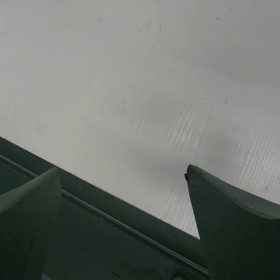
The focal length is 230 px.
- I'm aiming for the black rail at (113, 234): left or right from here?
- left
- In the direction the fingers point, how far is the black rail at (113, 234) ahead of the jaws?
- about 21 millimeters
